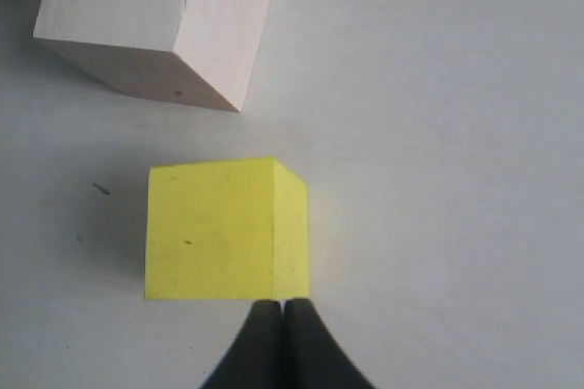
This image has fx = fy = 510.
with the wood cube at <164, 33> as reference, is the yellow cube at <228, 225> up or down in the image
Answer: down
Would a 10 centimeters gap between the fingers be wide enough for the yellow cube at <228, 225>? Return a boolean.
Answer: True
